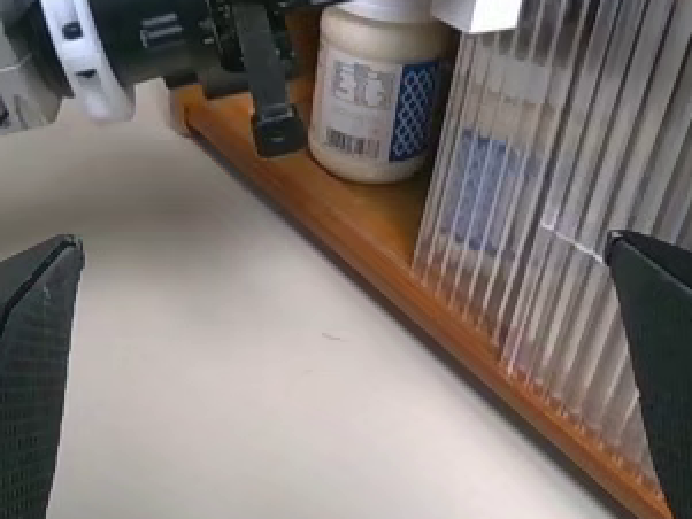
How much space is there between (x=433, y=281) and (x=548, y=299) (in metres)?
0.055

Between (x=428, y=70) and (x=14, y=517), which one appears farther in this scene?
(x=428, y=70)

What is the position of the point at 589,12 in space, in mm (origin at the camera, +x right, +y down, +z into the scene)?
(64, -66, 243)

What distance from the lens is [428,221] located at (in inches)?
12.87

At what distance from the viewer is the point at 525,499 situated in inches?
11.79

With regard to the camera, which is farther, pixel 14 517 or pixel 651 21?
pixel 651 21

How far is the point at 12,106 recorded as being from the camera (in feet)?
0.756

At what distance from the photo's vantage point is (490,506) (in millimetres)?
295

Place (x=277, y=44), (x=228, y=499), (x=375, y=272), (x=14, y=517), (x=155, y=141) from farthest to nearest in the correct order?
(x=155, y=141) > (x=375, y=272) > (x=228, y=499) > (x=277, y=44) > (x=14, y=517)

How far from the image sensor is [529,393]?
30.8cm

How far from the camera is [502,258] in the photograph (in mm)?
305

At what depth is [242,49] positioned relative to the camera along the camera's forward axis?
212mm

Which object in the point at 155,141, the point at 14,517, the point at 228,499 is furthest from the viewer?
the point at 155,141

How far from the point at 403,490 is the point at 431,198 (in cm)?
10.0

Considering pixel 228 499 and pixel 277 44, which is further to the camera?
pixel 228 499

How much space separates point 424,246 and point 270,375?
72mm

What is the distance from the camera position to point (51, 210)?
1.271ft

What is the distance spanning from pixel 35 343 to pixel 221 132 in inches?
13.21

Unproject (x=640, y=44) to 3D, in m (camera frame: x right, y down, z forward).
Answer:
(0.075, -0.055, 0.235)

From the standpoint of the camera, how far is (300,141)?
0.212 m

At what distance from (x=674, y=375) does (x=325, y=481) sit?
0.696 ft

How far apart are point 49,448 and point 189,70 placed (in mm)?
152

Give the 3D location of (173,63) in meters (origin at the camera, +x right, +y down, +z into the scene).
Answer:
(-0.043, -0.050, 0.224)
